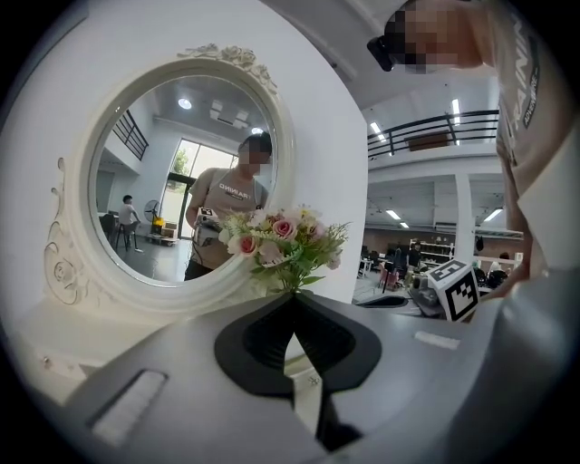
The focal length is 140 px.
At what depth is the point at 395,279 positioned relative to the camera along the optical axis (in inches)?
147.63

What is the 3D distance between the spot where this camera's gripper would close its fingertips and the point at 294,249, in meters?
0.105

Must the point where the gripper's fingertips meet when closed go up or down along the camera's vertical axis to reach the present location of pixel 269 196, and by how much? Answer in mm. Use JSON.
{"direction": "up", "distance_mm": 141}

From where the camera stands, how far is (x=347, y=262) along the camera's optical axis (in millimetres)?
662

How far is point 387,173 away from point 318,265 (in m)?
2.921

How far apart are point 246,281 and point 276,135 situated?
394 millimetres

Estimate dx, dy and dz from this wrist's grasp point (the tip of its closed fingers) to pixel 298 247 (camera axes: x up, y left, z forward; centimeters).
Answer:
(2.4, -0.5, 11.0)

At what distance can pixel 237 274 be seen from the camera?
28.3 centimetres

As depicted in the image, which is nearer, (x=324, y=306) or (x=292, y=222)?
(x=324, y=306)

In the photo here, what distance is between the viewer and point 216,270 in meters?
0.281

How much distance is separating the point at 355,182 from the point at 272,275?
0.662m

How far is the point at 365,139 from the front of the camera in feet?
2.615

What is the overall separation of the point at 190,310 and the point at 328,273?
487 millimetres

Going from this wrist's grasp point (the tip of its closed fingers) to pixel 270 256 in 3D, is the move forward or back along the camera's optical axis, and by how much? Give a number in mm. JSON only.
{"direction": "forward", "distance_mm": 106}

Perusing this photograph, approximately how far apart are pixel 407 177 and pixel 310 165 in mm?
2603

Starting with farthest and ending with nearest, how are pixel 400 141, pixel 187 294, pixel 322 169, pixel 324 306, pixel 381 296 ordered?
pixel 400 141
pixel 322 169
pixel 187 294
pixel 381 296
pixel 324 306

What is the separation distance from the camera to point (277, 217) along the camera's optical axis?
0.708 feet

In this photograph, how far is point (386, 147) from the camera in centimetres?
234.5

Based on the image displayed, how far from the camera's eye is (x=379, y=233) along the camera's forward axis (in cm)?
521.8

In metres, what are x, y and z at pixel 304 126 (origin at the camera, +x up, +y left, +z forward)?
(0.350, -0.045, 0.398)

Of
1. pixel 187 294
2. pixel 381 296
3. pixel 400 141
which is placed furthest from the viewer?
pixel 400 141

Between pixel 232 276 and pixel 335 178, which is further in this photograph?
pixel 335 178

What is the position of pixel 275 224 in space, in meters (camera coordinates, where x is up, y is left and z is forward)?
(0.008, 0.023, 0.209)

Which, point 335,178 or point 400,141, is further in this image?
point 400,141

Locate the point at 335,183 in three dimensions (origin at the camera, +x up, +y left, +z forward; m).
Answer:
(0.192, -0.186, 0.535)

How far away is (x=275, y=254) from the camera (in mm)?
213

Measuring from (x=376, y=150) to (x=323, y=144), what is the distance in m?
3.133
